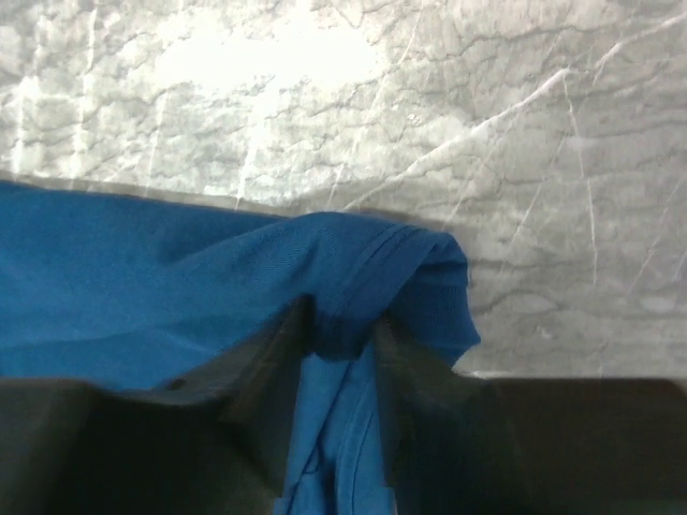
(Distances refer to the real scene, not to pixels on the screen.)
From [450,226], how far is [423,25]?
0.065m

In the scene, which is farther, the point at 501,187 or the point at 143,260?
the point at 143,260

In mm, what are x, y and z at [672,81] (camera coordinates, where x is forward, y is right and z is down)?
(118, 91, -49)

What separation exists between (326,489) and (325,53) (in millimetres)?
180

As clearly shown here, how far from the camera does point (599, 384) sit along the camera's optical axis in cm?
3.4

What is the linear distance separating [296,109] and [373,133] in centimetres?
2.8

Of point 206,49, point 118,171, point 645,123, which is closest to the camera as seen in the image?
point 645,123

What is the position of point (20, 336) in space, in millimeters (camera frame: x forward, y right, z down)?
(192, -152, 37)

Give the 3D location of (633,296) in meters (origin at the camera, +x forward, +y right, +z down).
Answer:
(0.139, 0.094, 0.014)

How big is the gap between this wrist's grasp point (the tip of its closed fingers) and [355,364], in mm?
30

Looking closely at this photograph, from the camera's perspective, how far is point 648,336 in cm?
14.2

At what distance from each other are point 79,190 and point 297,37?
0.383 ft

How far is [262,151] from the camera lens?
6.09 inches

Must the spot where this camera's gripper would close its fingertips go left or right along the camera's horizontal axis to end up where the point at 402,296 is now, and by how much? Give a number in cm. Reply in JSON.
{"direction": "right", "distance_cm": 2.2}

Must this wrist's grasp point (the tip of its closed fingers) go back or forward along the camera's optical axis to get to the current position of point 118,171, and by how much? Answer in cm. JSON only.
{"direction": "forward", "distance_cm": 2.3}

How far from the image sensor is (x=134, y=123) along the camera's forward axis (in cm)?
16.4

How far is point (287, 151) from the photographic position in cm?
15.3

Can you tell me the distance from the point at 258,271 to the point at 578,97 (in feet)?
0.383

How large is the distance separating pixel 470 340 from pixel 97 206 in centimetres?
15.7

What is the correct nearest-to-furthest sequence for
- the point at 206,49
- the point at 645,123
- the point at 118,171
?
the point at 645,123, the point at 206,49, the point at 118,171

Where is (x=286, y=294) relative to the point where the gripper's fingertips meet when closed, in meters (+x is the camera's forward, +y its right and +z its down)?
(0.001, -0.018, -0.005)

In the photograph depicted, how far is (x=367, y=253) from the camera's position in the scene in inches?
5.28

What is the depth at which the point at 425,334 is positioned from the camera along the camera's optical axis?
0.147m

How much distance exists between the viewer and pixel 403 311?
0.144 m

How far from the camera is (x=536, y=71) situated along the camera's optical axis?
126mm

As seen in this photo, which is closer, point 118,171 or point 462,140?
point 462,140

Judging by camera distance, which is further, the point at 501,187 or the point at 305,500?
the point at 305,500
